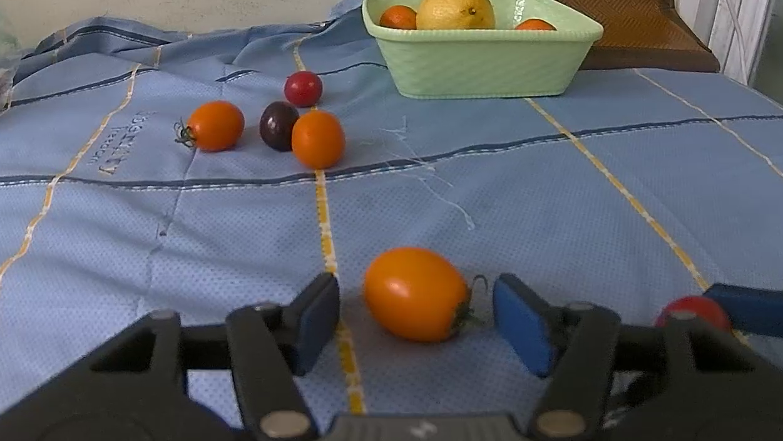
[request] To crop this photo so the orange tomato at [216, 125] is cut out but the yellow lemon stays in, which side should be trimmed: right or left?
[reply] left
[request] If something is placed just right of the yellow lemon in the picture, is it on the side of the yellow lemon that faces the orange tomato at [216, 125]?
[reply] no
